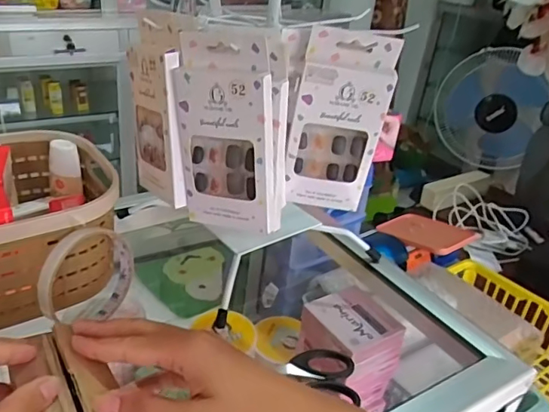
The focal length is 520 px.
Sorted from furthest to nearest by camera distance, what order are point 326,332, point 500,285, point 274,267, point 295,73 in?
point 500,285
point 274,267
point 326,332
point 295,73

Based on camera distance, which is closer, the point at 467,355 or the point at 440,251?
the point at 467,355

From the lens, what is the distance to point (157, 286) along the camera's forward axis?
1.971 metres

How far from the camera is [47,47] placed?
1550mm

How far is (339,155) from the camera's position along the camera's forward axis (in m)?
0.421

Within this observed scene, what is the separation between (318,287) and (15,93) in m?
2.303

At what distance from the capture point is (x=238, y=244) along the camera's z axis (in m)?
0.472

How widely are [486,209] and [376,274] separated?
0.650 metres

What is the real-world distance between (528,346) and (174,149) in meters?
0.636

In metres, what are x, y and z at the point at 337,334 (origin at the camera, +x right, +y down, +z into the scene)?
(0.061, 0.124, 0.507)

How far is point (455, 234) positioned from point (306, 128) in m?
0.608

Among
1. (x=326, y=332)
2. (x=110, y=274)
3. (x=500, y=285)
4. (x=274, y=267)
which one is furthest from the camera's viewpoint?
(x=500, y=285)

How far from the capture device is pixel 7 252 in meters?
0.362

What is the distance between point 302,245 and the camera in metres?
0.690

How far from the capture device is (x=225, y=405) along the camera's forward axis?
26.8 centimetres

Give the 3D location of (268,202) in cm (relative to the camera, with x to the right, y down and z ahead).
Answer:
(-0.5, -0.3, 37.8)

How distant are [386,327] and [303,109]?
0.249 metres

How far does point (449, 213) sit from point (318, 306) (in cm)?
66.7

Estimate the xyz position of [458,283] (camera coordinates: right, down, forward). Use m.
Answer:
(0.265, 0.112, 0.770)

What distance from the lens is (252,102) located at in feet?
1.139

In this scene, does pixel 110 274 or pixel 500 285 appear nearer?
pixel 110 274

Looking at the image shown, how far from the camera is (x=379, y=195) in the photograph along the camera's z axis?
8.868 ft

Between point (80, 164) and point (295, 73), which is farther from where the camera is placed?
point (80, 164)
